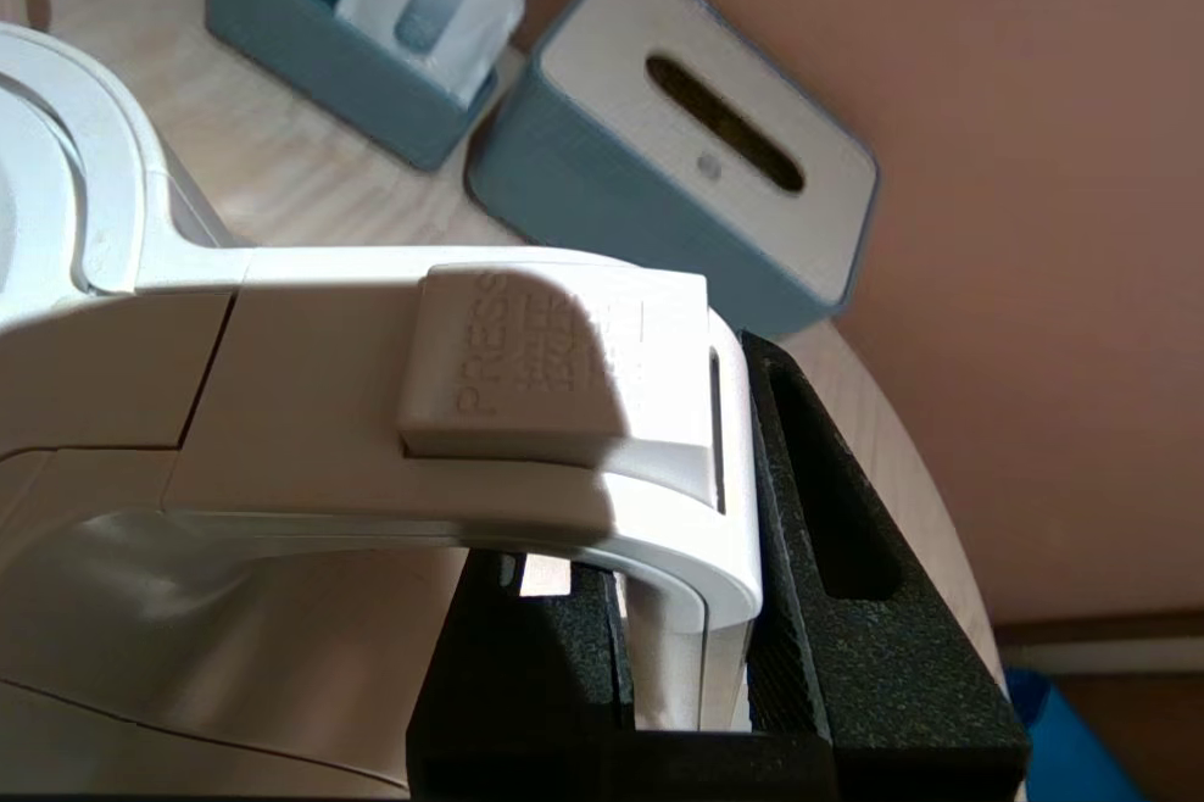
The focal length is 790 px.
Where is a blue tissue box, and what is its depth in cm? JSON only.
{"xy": [661, 160], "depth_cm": 32.6}
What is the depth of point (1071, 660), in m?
0.711
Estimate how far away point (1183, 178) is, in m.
0.377
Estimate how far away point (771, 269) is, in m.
0.342
